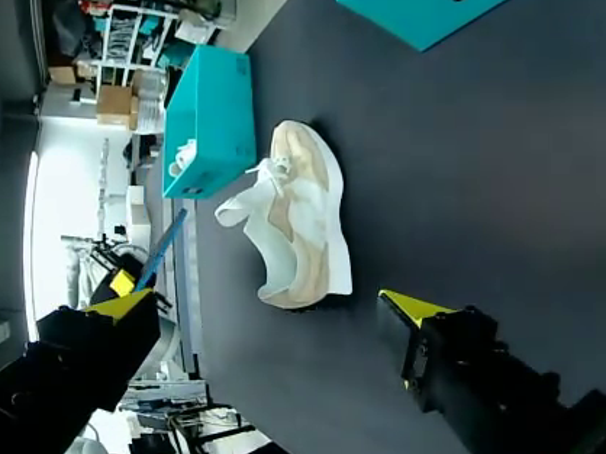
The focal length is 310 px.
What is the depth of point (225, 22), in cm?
310.6
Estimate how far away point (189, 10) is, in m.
2.94
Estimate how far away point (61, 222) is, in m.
4.03
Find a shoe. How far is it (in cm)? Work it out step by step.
Location: (292, 211)
Endpoints: (219, 221), (338, 211)
Span in the image = sqrt((338 - 219)^2 + (221 - 211)^2) = 119 px
Real span ≈ 16.4 cm
Distance from the camera = focal length * real span / span in the image = 310 * 16.4 / 119 = 42.7 cm
